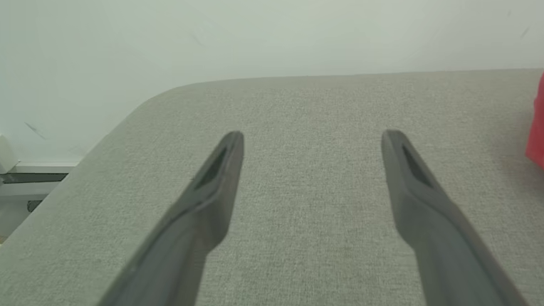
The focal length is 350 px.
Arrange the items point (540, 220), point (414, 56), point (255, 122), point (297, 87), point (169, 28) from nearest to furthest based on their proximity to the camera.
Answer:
point (540, 220), point (255, 122), point (297, 87), point (414, 56), point (169, 28)

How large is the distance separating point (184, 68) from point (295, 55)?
225 millimetres

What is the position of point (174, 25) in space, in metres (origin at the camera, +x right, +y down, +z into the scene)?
(-0.180, -0.238, 0.648)

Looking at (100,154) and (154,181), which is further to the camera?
(100,154)

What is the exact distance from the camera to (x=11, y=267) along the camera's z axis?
1.000 ft

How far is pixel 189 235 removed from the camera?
0.077 m

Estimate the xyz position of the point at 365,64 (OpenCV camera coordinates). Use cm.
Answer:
(17.4, -16.5, 61.9)

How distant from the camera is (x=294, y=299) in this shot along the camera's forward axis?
22.5 centimetres

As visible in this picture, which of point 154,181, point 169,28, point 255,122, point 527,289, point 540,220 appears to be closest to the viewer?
point 527,289

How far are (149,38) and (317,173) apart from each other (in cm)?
51.8

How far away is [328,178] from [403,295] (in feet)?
0.370

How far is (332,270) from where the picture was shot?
233mm

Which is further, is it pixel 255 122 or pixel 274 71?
pixel 274 71

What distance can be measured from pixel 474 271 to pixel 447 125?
0.975 ft

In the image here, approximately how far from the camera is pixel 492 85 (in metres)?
0.381

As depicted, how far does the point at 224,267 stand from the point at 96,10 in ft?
2.009

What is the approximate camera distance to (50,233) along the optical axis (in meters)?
0.323

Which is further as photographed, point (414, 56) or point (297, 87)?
point (414, 56)

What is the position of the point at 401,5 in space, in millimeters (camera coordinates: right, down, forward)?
(218, -250, 550)

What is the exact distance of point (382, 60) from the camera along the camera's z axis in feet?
1.999

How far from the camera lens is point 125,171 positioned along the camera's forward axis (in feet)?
1.219

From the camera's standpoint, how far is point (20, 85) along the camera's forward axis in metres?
0.797

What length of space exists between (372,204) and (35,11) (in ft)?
2.457
